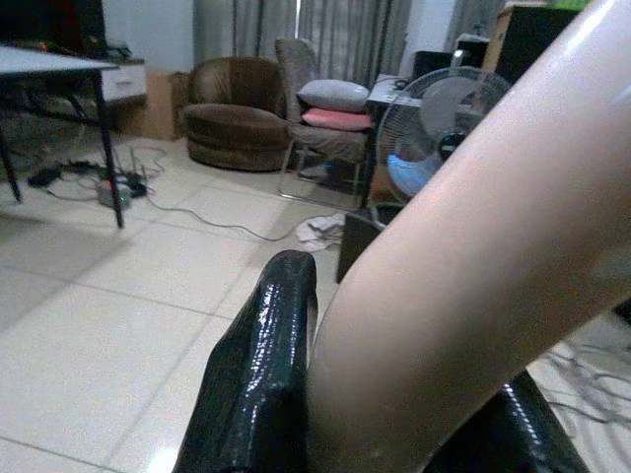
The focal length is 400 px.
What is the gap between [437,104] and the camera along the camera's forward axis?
1061mm

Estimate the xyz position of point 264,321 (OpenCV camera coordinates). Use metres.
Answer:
(-0.008, 0.014, 0.064)

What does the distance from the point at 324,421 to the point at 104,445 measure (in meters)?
0.987

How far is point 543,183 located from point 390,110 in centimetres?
111.2

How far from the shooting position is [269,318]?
65 mm

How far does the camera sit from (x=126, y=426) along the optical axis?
0.875 meters

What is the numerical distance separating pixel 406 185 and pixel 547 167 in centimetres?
113.0

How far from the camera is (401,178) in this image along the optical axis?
1151 millimetres

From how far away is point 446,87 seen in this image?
1.046 meters

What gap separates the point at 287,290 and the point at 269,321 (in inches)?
0.41

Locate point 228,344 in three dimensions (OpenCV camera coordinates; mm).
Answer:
(-14, 18, 64)

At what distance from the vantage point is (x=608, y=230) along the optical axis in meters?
0.051

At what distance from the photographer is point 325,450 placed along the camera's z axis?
63 mm

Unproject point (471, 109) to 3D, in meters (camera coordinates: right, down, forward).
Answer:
(0.407, -0.324, 1.046)

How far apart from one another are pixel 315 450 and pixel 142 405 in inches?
39.65

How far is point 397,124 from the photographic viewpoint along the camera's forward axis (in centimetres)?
111.1

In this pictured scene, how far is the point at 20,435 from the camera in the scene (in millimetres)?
841
